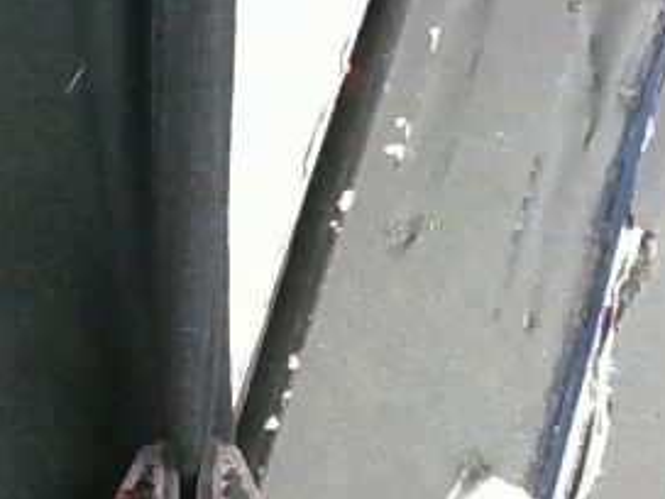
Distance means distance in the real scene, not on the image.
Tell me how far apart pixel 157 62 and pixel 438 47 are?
0.202 feet

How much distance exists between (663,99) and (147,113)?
11.8cm

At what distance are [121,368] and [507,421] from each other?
8.0cm

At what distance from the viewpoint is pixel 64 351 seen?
14.8cm

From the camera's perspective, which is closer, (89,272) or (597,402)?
(89,272)

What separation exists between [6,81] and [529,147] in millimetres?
105

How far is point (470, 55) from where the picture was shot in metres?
0.200

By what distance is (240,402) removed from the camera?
168 millimetres

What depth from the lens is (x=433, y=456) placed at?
18.2cm

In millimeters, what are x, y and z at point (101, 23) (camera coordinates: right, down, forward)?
(-38, -37, 159)

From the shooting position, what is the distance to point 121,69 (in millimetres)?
159

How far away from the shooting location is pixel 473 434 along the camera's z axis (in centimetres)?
18.7

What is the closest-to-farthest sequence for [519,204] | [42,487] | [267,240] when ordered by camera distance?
[42,487] < [267,240] < [519,204]

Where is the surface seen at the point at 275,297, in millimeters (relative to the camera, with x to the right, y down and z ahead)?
(-11, 9, 174)

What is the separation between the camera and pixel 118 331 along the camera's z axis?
0.497 feet

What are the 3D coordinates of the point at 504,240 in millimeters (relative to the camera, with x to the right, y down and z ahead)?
(33, -1, 197)

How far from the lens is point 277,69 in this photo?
0.181 meters

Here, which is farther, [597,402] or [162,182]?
[597,402]

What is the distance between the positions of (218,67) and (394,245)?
0.047m

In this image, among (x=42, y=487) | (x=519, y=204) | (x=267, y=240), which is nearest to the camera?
(x=42, y=487)

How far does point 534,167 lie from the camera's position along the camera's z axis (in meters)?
0.203

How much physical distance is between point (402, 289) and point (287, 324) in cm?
2.5
